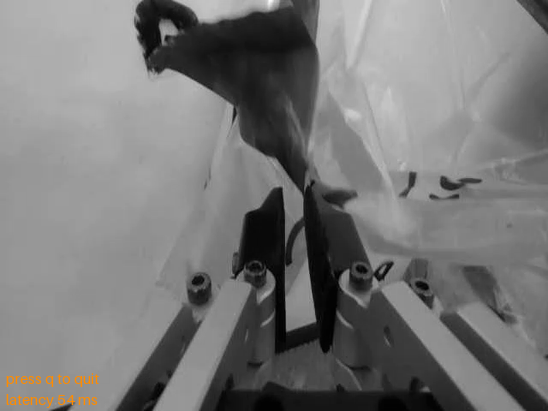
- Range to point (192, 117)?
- 11.7 inches
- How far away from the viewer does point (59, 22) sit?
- 9.3 inches
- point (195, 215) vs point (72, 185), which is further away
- point (195, 215)
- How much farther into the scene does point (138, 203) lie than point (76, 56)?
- 2.8 inches
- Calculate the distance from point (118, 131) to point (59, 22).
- 3.2 inches
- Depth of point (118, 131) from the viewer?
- 11.0 inches
